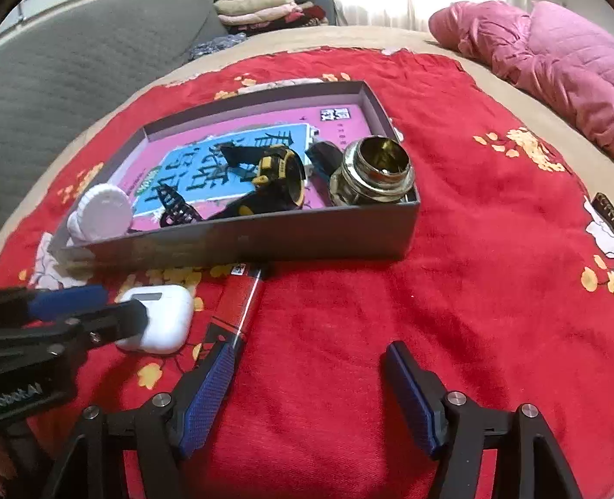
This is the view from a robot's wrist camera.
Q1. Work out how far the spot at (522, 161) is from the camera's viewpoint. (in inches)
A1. From the viewpoint of this photo, the spot at (522, 161) is 7.4 inches away.

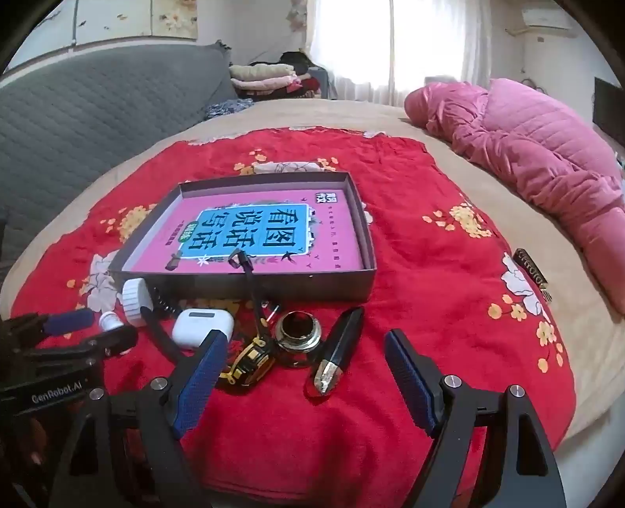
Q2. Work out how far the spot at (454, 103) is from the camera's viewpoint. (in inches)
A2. From the viewpoint of this photo, the spot at (454, 103) is 26.4 inches away.

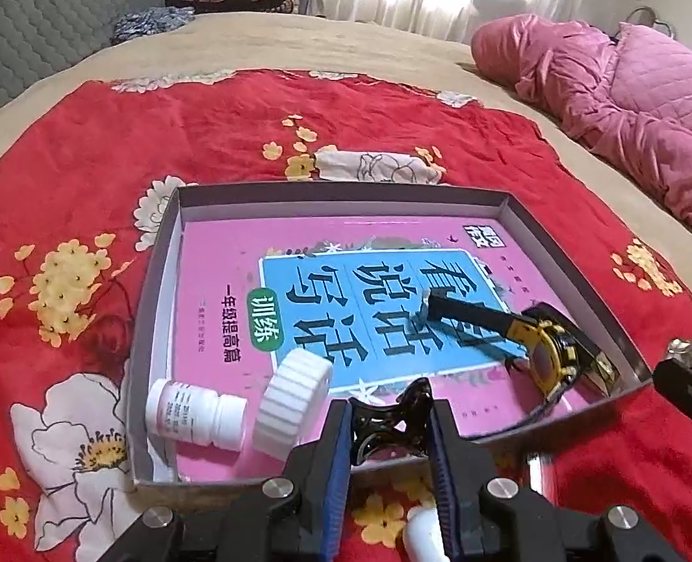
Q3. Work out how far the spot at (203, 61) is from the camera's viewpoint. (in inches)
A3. From the viewpoint of this photo, the spot at (203, 61) is 27.3 inches away.

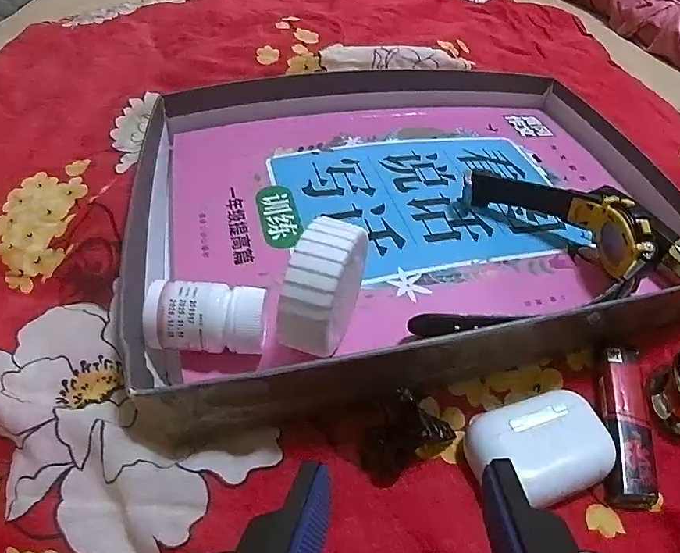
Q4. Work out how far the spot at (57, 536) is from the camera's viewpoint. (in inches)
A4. From the viewpoint of this photo, the spot at (57, 536) is 5.0 inches away.

